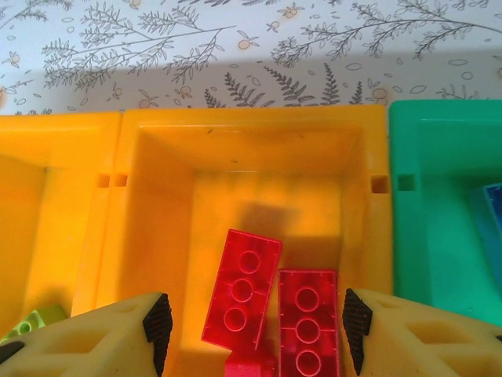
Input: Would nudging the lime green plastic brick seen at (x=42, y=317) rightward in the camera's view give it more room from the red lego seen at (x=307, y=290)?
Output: No
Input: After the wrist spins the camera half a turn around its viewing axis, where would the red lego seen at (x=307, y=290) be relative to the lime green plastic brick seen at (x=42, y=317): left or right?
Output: Left
